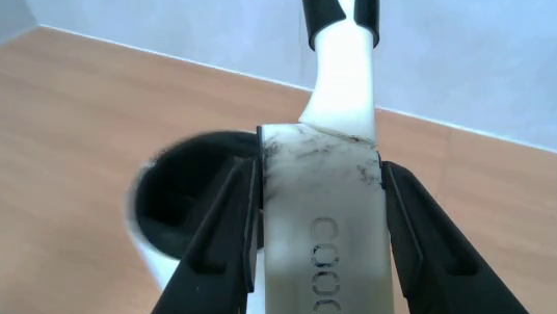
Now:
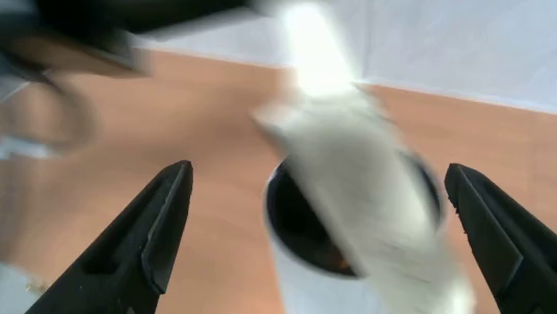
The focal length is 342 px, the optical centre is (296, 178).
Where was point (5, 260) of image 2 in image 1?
out of view
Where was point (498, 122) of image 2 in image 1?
[419, 135]
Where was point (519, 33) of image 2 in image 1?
[435, 53]
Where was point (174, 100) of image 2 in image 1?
[112, 93]
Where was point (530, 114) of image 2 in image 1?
[449, 131]
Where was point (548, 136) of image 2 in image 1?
[461, 152]
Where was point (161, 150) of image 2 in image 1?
[89, 141]
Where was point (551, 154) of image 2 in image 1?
[461, 168]
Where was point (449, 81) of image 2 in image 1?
[377, 94]
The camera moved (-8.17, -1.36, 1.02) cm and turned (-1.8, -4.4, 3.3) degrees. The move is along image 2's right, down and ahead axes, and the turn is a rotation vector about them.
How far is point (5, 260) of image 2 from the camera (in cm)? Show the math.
Same point in image 1: out of view, so can't triangulate
Depth ≈ 50.3 cm
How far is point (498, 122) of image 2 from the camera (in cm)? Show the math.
Same point in image 1: (419, 135)
Lens distortion: small
Corrected for the turn = (419, 135) rotated by (1.8, 4.4, -3.3) degrees = (447, 114)
Parallax in x = 447 − 498 = -51 px
Pixels from centre = 447 − 296 = 151 px
Depth = (focal length × move right − pixels from centre × move ahead) ÷ parallax = (342 × (-8.17) − 151 × 1.02) ÷ (-51) = (-2794.14 − 154.02) ÷ (-51) = -2948.16 ÷ (-51) = 57.8 cm
